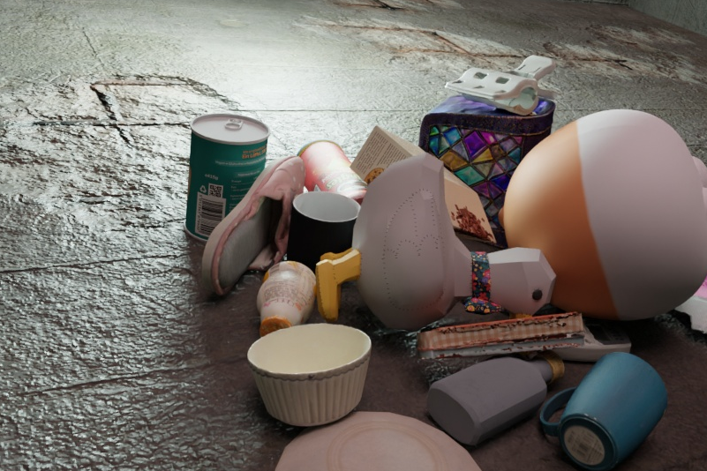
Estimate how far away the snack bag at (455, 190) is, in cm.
106.7
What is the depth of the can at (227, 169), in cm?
105.4
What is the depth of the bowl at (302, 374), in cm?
76.5
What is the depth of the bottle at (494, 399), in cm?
83.0
